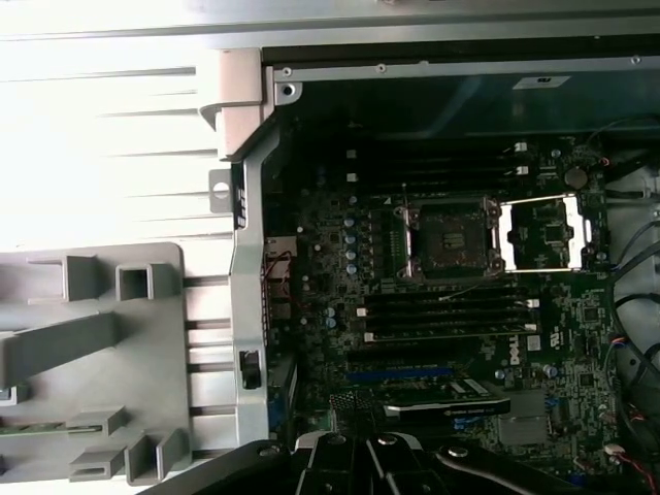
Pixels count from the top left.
i need the depth for the dark socket near <451, 239>
No need to be exact.
Answer:
361 mm.
What's the extra depth of pixel <455, 211> beyond pixel <269, 473>? No need to be exact.
Answer:
266 mm.
What's the depth to pixel <61, 317>? No need to be exact.
Answer:
369 mm.
In this photo, does pixel <465, 250> lie less than 200 mm from the point the shot was taken from?
Answer:
No.
Give me the depth of pixel <422, 246>. No need to be exact.
Answer:
360 mm.
